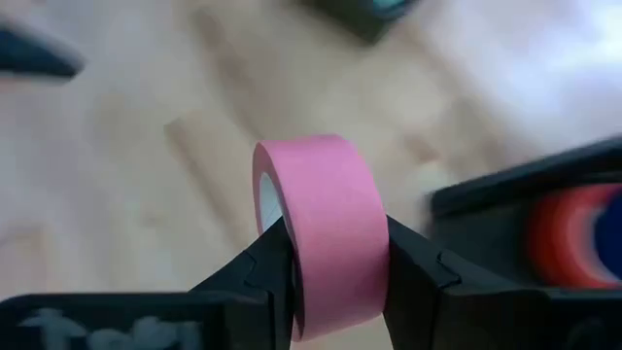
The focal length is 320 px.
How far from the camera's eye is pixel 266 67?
0.680 feet

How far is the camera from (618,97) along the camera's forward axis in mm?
201

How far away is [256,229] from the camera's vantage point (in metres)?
0.185

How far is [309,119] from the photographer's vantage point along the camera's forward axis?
0.654 ft

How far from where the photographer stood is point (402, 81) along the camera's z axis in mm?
204

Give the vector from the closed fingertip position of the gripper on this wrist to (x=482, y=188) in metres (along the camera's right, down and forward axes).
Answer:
(0.066, -0.012, 0.030)

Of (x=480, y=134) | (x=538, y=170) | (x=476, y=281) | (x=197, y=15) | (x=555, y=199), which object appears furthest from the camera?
(x=197, y=15)

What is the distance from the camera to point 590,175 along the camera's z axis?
155mm

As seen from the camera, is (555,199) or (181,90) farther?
(181,90)

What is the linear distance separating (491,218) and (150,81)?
22.8 cm

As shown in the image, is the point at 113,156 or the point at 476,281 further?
the point at 113,156

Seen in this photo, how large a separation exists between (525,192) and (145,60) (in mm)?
244

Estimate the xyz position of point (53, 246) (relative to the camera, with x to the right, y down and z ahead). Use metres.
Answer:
(-0.151, 0.043, 0.185)

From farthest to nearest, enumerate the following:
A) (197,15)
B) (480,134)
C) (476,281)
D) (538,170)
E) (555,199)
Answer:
(197,15) > (480,134) > (555,199) > (538,170) > (476,281)

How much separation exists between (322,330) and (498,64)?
8.10 inches

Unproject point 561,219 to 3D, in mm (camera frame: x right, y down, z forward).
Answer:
(130, 23, 162)

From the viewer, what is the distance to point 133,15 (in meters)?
0.217

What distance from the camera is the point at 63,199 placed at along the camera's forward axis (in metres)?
0.191

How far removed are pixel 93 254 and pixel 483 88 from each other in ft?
0.853

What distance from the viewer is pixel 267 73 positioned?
206 millimetres

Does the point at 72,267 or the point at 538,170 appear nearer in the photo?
the point at 538,170

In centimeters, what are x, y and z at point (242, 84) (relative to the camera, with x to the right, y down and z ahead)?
(-4.3, -5.9, 20.5)

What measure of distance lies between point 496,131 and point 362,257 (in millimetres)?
164

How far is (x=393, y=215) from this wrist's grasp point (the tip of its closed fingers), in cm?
8.7

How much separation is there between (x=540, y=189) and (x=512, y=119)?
5.2 cm

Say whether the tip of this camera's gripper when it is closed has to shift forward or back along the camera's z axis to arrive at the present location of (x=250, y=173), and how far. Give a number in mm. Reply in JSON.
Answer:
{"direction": "forward", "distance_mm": 83}

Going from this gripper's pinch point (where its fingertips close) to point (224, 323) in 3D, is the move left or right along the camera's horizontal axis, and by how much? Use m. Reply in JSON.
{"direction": "left", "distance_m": 0.020}
